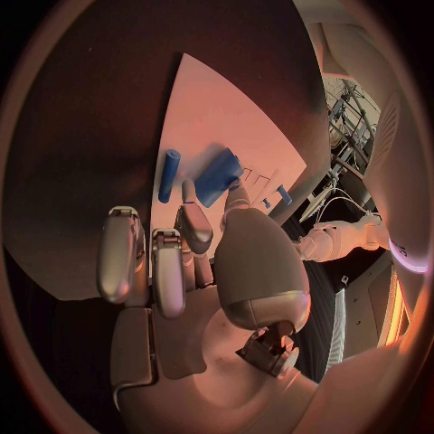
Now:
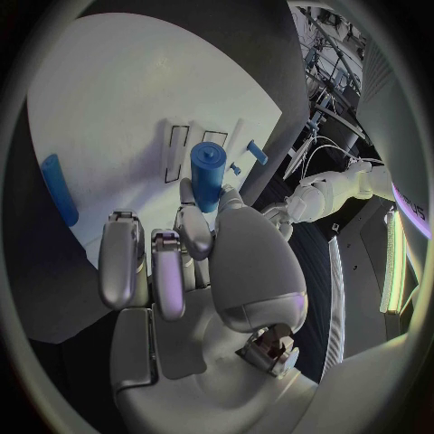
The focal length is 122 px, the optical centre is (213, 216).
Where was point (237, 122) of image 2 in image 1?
[275, 171]
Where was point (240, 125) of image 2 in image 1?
[277, 173]
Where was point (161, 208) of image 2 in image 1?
[212, 217]
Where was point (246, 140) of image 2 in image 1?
[278, 184]
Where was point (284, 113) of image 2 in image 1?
[308, 166]
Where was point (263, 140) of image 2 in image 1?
[289, 185]
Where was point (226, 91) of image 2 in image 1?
[274, 151]
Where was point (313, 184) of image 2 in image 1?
[324, 230]
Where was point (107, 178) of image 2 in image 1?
[196, 183]
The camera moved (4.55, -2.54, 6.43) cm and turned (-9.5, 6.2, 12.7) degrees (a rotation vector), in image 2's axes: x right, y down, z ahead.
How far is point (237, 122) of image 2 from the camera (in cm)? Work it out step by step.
Match in image 1: (275, 171)
Lens distortion: too large to triangulate
Estimated depth ≈ 15.8 cm
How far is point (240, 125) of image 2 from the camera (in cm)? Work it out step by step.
Match in image 1: (277, 173)
Lens distortion: too large to triangulate
Estimated depth ≈ 16.7 cm
